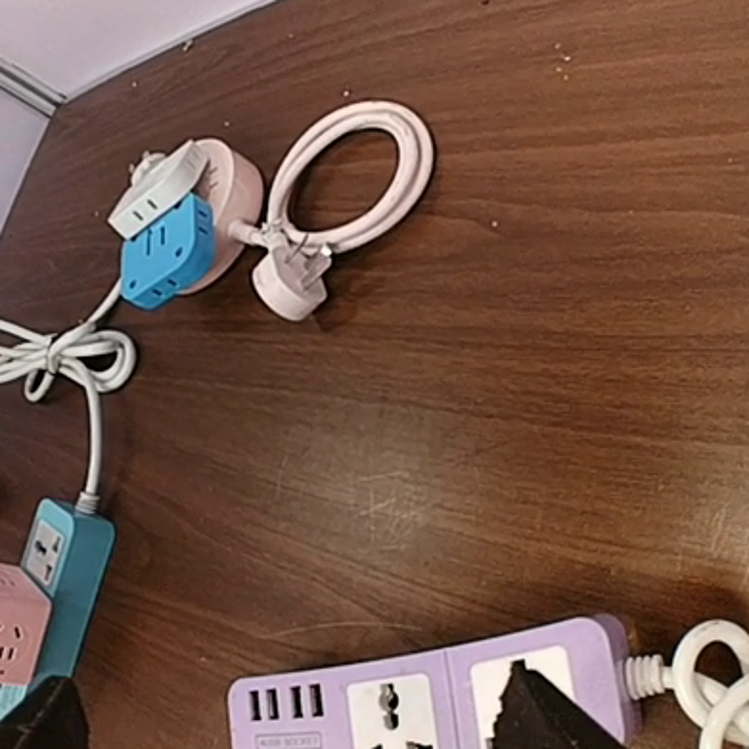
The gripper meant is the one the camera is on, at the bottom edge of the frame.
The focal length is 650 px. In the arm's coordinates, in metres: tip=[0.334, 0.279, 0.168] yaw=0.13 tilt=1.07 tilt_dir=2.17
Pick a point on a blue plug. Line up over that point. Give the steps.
Blue plug: at (167, 257)
Where the gripper would land: (572, 674)
Error right in the image ≈ -0.167 m
Error up in the image ≈ 0.229 m
Image right, in the arm's axes = (cos(yaw), sin(yaw)) = (cos(0.13), sin(0.13)) = (0.992, 0.130)
Image up, in the arm's axes = (-sin(yaw), cos(yaw)) = (-0.130, 0.992)
Move = error right · image right + error up · image up = -0.167 · (0.992, 0.130) + 0.229 · (-0.130, 0.992) = (-0.195, 0.205) m
New position = tip + move = (0.334, 0.279) + (-0.195, 0.205) = (0.139, 0.484) m
Length of the move = √((-0.195)² + 0.205²) = 0.283 m
Lined up before the move (within 0.02 m)? 0.283 ≥ 0.02, so no
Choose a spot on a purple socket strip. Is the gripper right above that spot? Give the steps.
Purple socket strip: at (407, 721)
Where the gripper would land: (572, 674)
Error right in the image ≈ -0.052 m
Error up in the image ≈ -0.010 m
Image right, in the arm's axes = (cos(yaw), sin(yaw)) = (cos(0.13), sin(0.13)) = (0.992, 0.130)
Image up, in the arm's axes = (-sin(yaw), cos(yaw)) = (-0.130, 0.992)
Move = error right · image right + error up · image up = -0.052 · (0.992, 0.130) + (-0.010) · (-0.130, 0.992) = (-0.050, -0.017) m
New position = tip + move = (0.334, 0.279) + (-0.050, -0.017) = (0.284, 0.262) m
Length of the move = √((-0.050)² + (-0.017)²) = 0.053 m
Lined up (within 0.02 m)? 0.053 ≥ 0.02, so no
